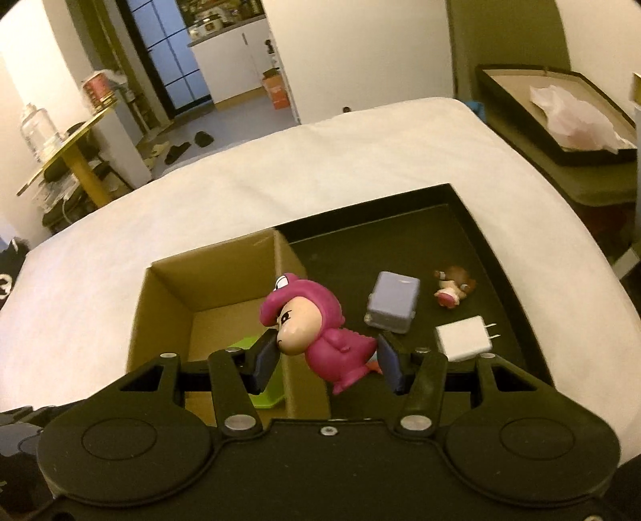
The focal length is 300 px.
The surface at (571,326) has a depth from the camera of 214 millimetres.
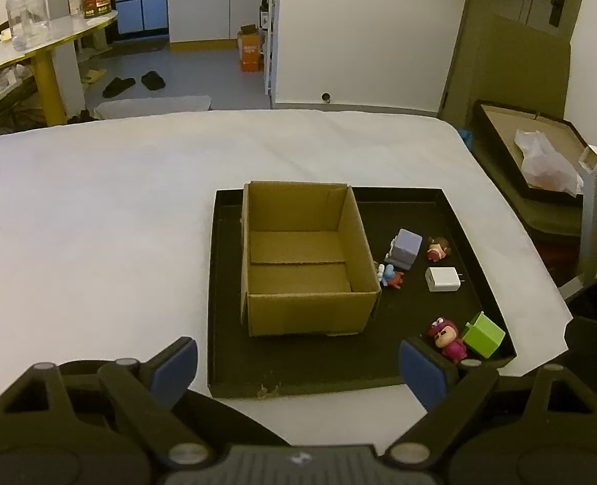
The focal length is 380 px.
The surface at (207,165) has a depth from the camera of 690 millimetres.
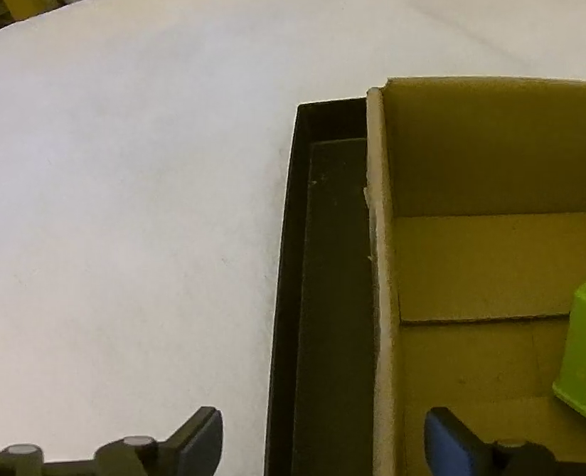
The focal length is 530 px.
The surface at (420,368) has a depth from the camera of 225 millimetres.
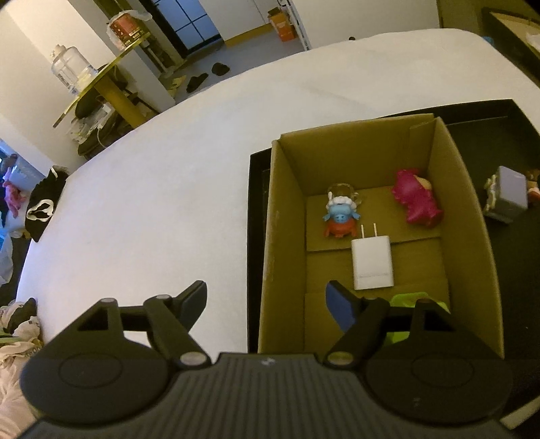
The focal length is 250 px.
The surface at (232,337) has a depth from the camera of 237 millimetres.
